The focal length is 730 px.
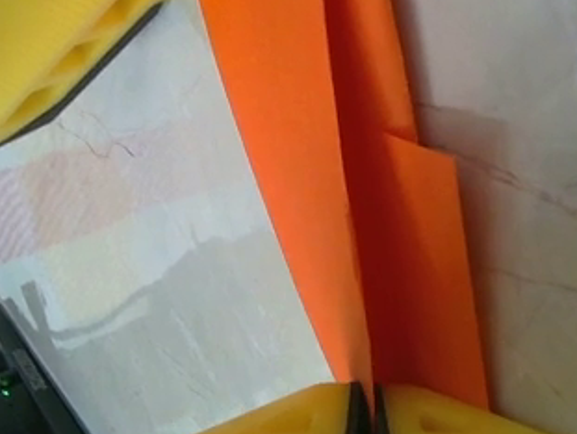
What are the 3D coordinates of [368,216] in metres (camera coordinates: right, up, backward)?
(0.009, 0.000, -0.084)

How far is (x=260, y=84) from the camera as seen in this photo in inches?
3.66

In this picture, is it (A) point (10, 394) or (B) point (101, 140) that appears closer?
(B) point (101, 140)

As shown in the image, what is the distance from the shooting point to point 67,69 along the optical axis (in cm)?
10.9

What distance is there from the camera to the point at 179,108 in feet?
0.423

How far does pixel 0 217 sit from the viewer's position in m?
0.345

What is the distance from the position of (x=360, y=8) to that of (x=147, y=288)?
0.408 feet

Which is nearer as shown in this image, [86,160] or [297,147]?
[297,147]

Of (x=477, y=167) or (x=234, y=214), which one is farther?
(x=234, y=214)

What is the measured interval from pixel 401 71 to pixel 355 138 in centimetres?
1.1

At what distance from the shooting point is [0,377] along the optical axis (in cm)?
41.1

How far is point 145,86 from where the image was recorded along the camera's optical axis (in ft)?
0.457

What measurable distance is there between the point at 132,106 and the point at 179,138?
2.1cm

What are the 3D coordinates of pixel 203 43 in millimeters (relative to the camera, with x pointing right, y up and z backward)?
(-13, 27, -112)

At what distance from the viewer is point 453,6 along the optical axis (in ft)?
0.216

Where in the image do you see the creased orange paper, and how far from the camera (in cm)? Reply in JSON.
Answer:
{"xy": [327, 69], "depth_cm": 8.0}

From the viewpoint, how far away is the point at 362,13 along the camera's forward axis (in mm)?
73
